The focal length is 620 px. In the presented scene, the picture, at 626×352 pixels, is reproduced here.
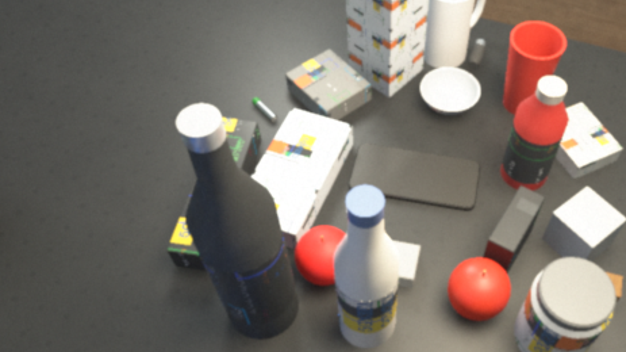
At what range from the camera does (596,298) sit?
54.0 cm

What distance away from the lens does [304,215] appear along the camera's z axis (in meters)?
0.713

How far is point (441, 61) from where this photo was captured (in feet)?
2.884

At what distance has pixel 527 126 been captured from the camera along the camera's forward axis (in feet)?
2.208

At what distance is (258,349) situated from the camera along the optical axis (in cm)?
65.8

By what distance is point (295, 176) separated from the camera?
0.747 m

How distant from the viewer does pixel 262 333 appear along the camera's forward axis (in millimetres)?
653

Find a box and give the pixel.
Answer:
[514, 228]

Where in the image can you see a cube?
(583, 226)

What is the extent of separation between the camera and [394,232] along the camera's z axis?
0.732 meters

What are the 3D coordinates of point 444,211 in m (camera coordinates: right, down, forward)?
(0.161, 0.044, 0.743)

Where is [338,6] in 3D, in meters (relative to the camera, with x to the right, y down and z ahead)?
(0.044, -0.257, 0.984)

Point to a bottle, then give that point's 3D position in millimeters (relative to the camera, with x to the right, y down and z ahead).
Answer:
(237, 230), at (-58, 45, 509)
